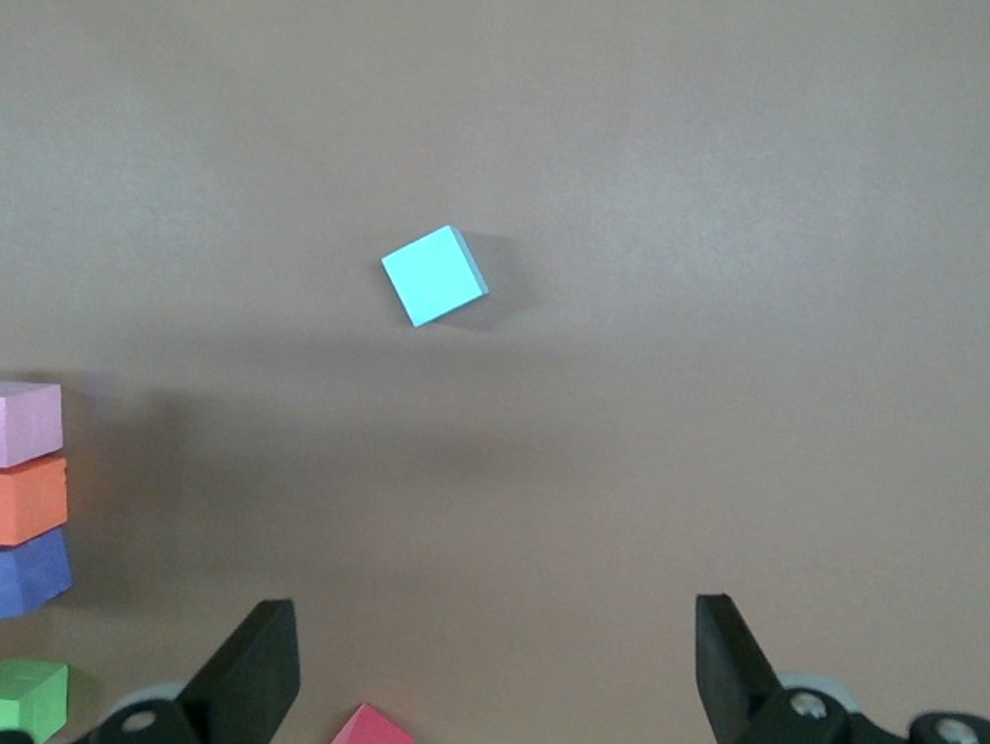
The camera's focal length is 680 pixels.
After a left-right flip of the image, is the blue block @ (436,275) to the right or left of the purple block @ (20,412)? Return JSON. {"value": "left"}
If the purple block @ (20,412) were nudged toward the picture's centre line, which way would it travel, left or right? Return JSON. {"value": "right"}
